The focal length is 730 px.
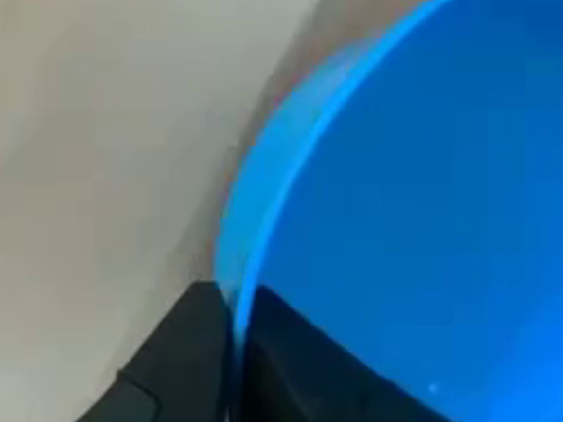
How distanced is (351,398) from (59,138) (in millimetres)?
115

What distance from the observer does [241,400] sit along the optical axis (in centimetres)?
9.1

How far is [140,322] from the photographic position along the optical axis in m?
0.177

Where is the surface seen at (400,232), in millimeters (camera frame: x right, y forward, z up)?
(23, 153, -4)

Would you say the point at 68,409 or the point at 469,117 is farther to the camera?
the point at 68,409

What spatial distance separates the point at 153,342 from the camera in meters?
0.083

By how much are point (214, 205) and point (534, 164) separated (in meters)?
0.072

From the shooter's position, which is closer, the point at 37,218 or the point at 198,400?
the point at 198,400

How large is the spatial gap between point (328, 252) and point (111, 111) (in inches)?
2.44

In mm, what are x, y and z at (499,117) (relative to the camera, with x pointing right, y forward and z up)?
(42, 151, 18)

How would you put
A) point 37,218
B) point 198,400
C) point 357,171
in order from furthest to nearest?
1. point 37,218
2. point 357,171
3. point 198,400

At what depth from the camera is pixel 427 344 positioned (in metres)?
0.161

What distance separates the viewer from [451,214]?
0.511ft

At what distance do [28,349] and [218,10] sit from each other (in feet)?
0.307

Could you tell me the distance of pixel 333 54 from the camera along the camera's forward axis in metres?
0.181

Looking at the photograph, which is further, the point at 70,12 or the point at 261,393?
the point at 70,12

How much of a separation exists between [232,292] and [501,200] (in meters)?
0.081

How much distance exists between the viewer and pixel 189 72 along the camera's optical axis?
0.172 meters

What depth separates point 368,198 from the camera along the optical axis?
147 mm

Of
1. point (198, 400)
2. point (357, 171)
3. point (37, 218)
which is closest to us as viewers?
point (198, 400)

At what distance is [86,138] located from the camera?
167 mm

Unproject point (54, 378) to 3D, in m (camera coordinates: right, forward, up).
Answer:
(-0.056, 0.173, -0.041)

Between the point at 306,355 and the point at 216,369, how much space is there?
0.036 feet
